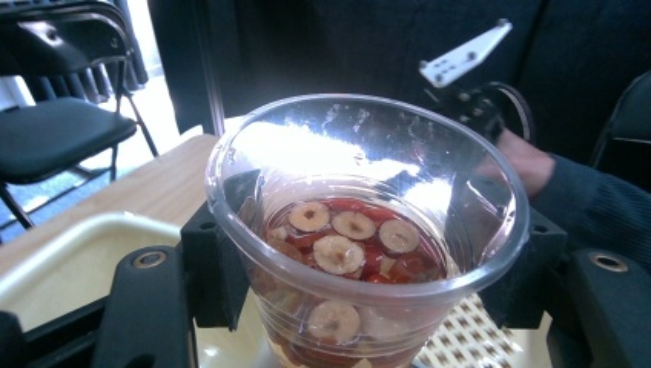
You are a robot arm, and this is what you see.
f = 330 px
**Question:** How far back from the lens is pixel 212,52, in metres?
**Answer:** It's 1.356 metres away.

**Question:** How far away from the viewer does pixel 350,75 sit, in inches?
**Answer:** Pixel 350,75 sits about 51.1 inches away.

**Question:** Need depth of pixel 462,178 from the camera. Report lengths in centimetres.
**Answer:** Somewhere near 10.5 centimetres.

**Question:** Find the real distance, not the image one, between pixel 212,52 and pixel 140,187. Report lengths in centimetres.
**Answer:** Roughly 103.8 centimetres in a straight line.

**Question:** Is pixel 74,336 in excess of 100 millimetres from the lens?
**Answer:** No

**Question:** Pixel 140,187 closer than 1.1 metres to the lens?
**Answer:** Yes

